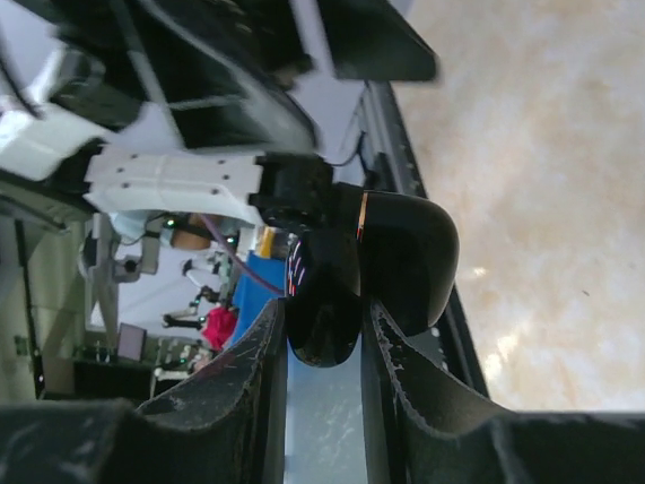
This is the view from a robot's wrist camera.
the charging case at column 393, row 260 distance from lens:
13.5 cm
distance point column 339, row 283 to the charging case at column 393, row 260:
2.0 cm
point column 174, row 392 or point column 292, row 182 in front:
Point column 174, row 392
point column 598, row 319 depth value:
24.4 cm
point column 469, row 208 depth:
39.7 cm
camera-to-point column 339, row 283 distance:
12.4 cm
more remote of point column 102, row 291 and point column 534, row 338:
Point column 102, row 291
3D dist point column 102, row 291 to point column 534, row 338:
80.9 cm
